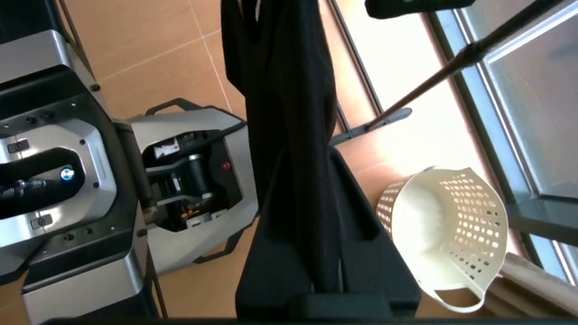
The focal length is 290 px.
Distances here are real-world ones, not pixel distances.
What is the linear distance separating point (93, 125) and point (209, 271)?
1039 mm

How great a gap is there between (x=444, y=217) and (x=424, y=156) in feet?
0.891

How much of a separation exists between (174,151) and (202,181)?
15.3 cm

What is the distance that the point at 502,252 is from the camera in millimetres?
935

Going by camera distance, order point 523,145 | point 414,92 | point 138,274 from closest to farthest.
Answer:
point 138,274 → point 414,92 → point 523,145

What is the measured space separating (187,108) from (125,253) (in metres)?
0.781

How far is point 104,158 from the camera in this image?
39.7 cm

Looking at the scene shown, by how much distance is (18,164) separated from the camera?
1.250 ft

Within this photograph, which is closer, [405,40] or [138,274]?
[138,274]

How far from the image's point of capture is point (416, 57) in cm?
129.0

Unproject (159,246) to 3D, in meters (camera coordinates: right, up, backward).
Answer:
(-0.459, -0.298, -1.031)

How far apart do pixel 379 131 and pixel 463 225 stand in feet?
1.652

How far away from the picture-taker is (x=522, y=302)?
0.978 meters

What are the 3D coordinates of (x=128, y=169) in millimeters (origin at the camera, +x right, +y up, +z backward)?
(-250, -10, -452)

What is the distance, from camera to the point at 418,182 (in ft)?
3.957

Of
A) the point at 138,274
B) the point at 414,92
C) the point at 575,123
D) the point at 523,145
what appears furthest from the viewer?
the point at 523,145

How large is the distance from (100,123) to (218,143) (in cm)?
64.3

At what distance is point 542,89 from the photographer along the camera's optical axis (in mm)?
1042

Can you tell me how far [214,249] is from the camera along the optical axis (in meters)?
1.068

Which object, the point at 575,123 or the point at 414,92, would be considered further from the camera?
the point at 575,123

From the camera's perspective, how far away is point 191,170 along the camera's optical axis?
1067 millimetres

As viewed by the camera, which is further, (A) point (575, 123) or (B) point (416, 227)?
(B) point (416, 227)

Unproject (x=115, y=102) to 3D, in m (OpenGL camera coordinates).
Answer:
(-0.782, 0.274, -1.300)
